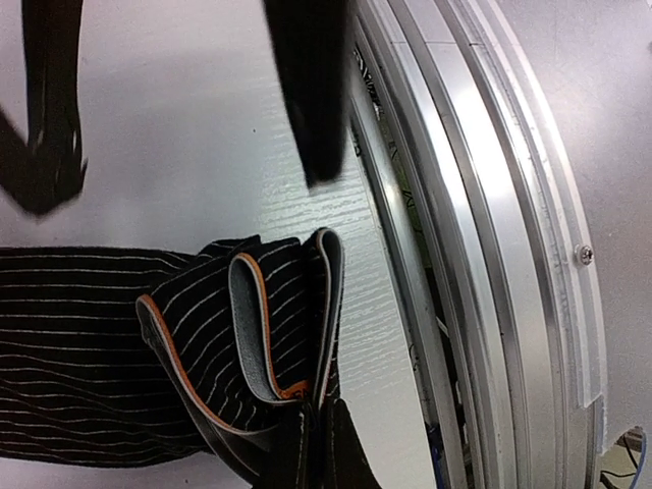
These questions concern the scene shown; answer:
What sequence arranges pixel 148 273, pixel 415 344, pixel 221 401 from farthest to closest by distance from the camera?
pixel 415 344 > pixel 148 273 > pixel 221 401

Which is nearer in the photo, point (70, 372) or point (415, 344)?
point (70, 372)

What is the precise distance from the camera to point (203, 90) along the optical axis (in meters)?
0.13

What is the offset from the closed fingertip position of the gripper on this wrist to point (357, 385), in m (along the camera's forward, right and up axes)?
(0.037, 0.017, -0.006)

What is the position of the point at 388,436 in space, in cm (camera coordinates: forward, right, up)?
(13.1, 3.1, -8.5)

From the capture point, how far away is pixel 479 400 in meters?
0.14

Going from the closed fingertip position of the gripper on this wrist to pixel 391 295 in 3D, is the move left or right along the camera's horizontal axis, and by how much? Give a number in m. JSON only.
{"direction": "right", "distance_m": 0.031}

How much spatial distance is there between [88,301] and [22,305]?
31 mm

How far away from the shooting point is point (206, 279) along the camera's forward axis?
0.308 ft

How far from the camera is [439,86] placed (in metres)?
0.14

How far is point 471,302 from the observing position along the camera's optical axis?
0.441 ft

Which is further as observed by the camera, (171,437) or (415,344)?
(415,344)

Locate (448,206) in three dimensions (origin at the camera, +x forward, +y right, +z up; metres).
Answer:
(0.136, 0.055, 0.013)

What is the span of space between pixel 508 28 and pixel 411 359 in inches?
7.41

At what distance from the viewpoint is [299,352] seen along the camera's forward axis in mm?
97

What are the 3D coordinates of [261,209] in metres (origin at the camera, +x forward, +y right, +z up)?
(0.131, -0.021, 0.011)

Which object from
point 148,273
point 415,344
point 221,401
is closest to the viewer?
point 221,401

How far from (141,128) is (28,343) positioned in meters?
0.10

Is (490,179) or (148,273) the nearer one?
(148,273)

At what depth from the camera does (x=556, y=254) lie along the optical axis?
0.468 ft

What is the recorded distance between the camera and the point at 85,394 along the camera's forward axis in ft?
0.33

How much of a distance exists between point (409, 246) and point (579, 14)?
264mm

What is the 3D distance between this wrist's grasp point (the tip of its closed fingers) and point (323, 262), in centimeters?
4.7

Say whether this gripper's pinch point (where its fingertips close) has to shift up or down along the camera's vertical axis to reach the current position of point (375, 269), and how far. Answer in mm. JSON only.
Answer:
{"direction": "up", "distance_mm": 40}

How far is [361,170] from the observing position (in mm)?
141

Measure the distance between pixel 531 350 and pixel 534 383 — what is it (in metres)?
0.02

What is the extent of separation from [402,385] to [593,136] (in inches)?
7.42
